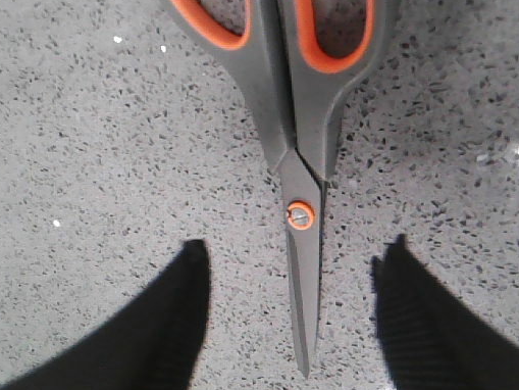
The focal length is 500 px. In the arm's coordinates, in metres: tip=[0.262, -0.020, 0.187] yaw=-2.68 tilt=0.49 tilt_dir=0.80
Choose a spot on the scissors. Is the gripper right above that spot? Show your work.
Scissors: pixel (296, 86)
Going straight down, the gripper lands at: (378, 155)
Gap right in the picture ~ -0.027 m
Gap up in the picture ~ 0.022 m
Picture right, in the arm's axes = (cos(yaw), sin(yaw)) = (cos(-2.68), sin(-2.68)) = (-0.895, -0.445)
Picture up, in the arm's axes = (-sin(yaw), cos(yaw)) = (0.445, -0.895)
Move = gap right * picture right + gap up * picture up = -0.027 * (-0.895, -0.445) + 0.022 * (0.445, -0.895) = (0.034, -0.008) m
New position = tip + move = (0.262, -0.020) + (0.034, -0.008) = (0.296, -0.028) m
Distance to move = sqrt(0.034**2 + (-0.008)**2) = 0.035 m
Lined up (within 0.02 m)? 0.035 >= 0.02, so no
